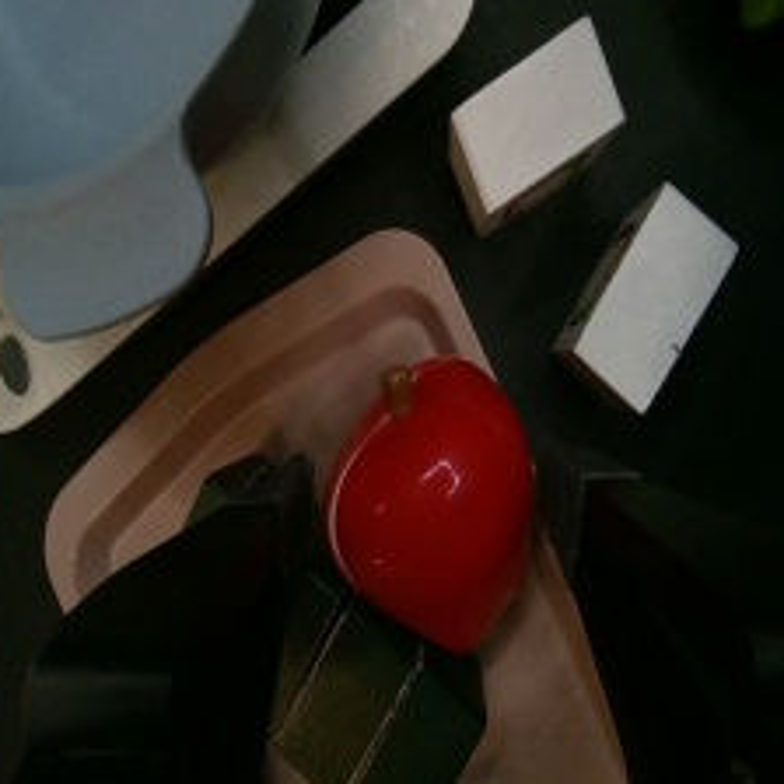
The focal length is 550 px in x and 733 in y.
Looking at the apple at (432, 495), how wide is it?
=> approx. 4.4 centimeters
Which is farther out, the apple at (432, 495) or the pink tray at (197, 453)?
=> the pink tray
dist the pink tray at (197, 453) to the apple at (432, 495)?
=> approx. 9.2 centimeters
